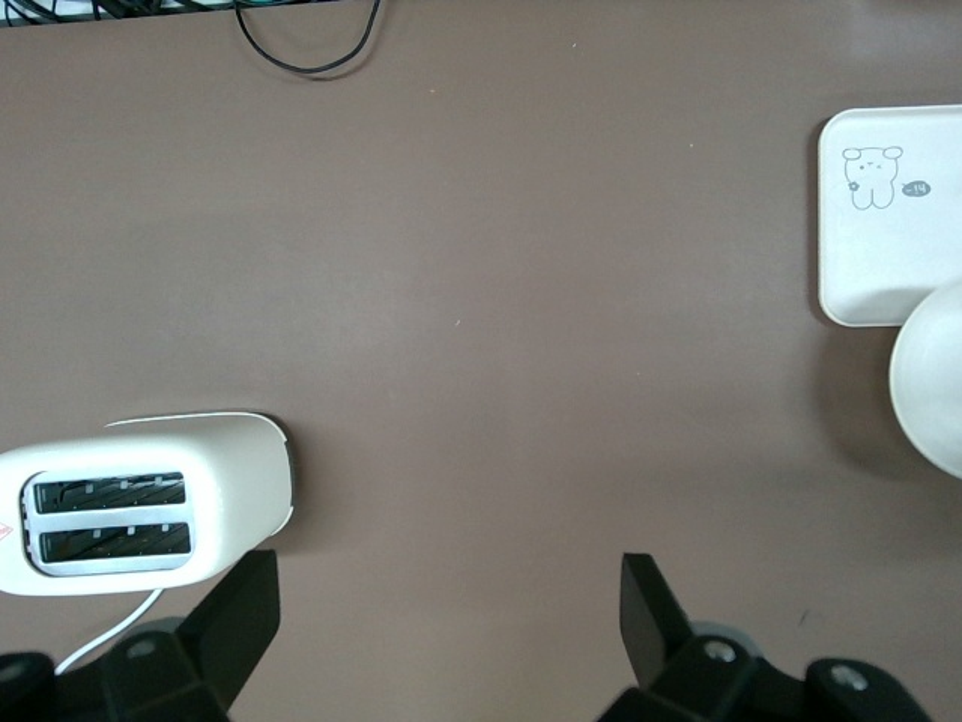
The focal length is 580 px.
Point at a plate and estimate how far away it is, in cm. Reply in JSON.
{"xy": [932, 384], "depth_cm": 59.8}
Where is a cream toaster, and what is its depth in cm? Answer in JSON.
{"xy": [143, 504], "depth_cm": 50.9}
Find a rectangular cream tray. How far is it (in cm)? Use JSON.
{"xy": [887, 226], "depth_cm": 59.5}
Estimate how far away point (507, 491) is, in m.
0.620
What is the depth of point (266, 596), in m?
0.144
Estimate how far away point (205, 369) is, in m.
0.627
